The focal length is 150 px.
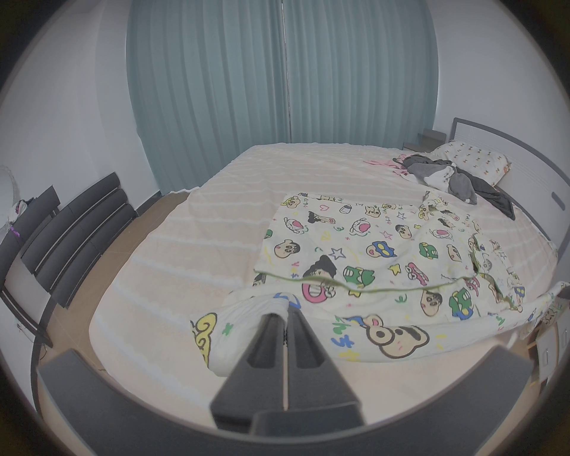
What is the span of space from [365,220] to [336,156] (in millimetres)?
595

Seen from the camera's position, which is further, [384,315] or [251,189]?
[251,189]

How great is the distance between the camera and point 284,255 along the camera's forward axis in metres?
0.247

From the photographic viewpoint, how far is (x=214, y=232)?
0.321 m

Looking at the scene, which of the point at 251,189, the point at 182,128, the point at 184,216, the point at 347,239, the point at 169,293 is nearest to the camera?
the point at 169,293

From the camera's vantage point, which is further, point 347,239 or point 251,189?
point 251,189

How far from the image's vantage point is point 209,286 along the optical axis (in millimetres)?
212

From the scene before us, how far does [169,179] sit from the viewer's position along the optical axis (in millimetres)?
1557

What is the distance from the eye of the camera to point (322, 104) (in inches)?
44.97

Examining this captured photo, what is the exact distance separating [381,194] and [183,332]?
55.5 cm

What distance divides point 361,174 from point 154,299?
69.0 cm

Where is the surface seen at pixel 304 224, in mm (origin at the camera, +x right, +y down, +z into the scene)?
(42, -6, 318)

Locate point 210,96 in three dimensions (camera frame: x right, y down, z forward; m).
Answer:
(-0.679, -1.226, 1.069)

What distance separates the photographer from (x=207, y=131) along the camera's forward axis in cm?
128.4

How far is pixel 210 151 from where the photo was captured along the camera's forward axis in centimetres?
141.5

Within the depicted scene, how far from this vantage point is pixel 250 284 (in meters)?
0.215

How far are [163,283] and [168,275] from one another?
0.058 feet

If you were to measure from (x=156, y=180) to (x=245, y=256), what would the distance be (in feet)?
6.804

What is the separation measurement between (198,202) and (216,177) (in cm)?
23.7

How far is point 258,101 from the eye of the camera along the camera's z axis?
3.729 feet

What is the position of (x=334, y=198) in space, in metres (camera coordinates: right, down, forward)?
(0.127, -0.073, 0.373)

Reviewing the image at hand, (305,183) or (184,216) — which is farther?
(305,183)

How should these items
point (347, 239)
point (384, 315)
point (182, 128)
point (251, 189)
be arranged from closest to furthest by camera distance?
point (384, 315), point (347, 239), point (251, 189), point (182, 128)
